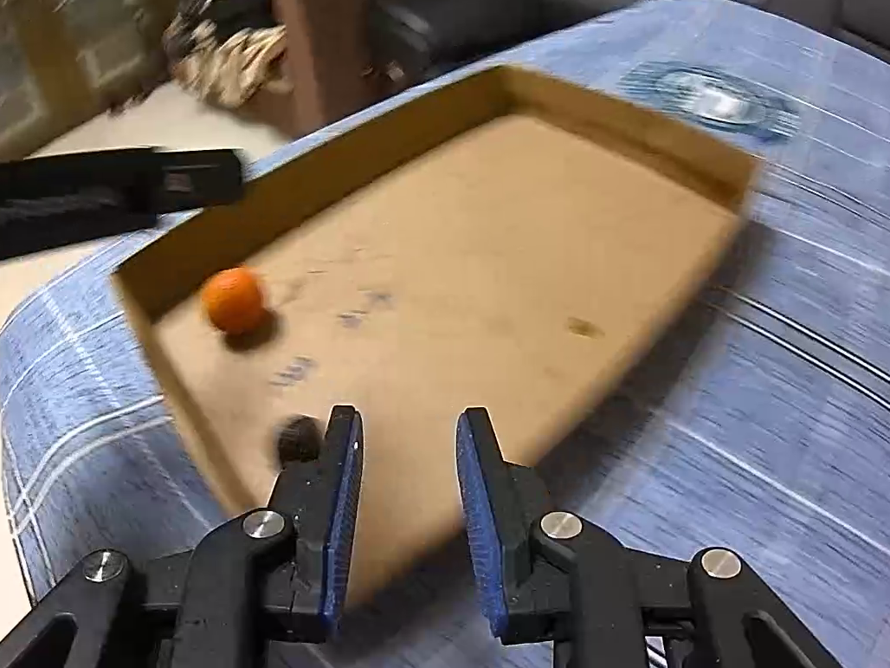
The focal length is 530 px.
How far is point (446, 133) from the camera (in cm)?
35.2
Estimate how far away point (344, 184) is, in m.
0.320
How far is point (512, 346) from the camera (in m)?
0.225
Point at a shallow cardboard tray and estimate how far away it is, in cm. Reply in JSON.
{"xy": [635, 124], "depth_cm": 29.9}
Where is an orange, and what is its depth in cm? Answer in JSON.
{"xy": [233, 300], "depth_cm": 23.4}
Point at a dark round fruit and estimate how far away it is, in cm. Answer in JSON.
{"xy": [296, 438], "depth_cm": 19.0}
